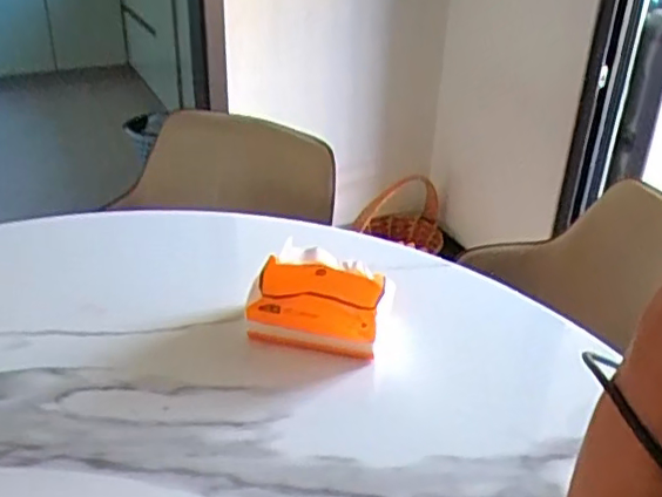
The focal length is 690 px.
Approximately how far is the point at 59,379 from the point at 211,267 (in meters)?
0.514

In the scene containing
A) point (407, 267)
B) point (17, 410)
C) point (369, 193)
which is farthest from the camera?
point (369, 193)

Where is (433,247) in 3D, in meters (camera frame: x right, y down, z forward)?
(0.345, -0.002, 2.327)

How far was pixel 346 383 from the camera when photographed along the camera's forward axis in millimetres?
753

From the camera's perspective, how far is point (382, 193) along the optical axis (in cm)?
220.0

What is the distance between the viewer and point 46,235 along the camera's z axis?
110.2 centimetres

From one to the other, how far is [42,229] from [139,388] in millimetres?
468

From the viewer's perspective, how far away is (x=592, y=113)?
1.780 meters

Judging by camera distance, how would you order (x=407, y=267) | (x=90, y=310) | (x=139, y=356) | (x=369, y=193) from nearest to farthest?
(x=139, y=356)
(x=407, y=267)
(x=90, y=310)
(x=369, y=193)

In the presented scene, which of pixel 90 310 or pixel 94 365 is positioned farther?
pixel 90 310

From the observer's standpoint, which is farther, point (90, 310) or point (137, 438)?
point (90, 310)

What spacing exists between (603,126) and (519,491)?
142.4 cm

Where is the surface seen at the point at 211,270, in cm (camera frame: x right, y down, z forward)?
(-21.5, 3.9, 125.0)

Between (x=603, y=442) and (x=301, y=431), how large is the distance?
361 millimetres

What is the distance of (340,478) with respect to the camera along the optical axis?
63.7cm

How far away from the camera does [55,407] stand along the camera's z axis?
0.709m

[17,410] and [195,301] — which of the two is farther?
[195,301]

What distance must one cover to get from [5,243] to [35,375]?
0.423m

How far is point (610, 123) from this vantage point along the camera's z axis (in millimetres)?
1853

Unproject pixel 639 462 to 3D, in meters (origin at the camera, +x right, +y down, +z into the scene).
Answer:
(0.167, 0.116, 0.375)

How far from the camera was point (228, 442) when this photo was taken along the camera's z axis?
67.7 centimetres

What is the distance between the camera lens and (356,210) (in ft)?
7.217

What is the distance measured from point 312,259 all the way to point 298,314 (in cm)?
6.6
